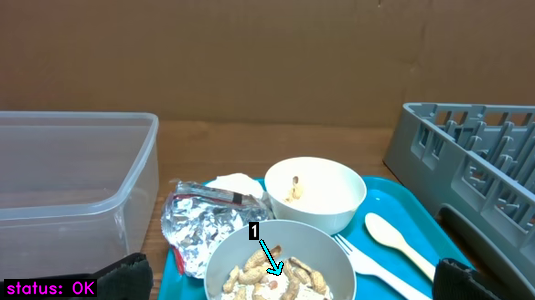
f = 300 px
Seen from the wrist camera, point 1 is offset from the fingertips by 1.3 cm to the left.
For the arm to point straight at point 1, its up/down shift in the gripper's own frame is 14.0 cm down.
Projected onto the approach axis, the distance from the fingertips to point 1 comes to 13.3 cm.
